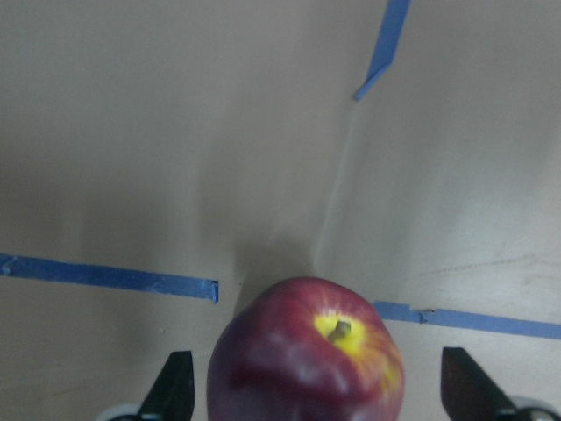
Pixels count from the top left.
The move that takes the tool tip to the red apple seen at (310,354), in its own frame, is 2 millimeters left, 4 millimeters up and 5 millimeters back.
